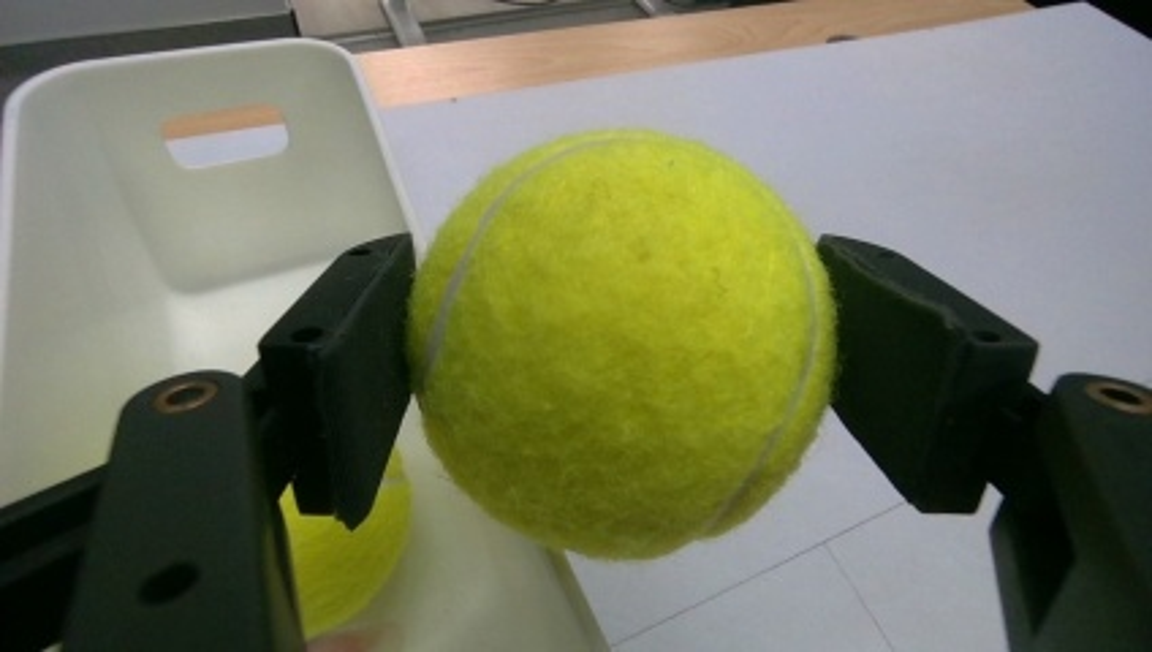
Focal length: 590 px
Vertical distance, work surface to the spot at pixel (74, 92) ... 0.09 metres
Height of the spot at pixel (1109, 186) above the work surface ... 0.00 metres
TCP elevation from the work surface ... 0.13 metres
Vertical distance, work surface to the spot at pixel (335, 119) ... 0.07 metres
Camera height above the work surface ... 0.21 metres
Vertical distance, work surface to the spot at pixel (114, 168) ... 0.06 metres
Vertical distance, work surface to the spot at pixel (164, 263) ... 0.02 metres
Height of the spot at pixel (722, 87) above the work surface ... 0.00 metres
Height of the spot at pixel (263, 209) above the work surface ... 0.03 metres
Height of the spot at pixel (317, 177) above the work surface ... 0.04 metres
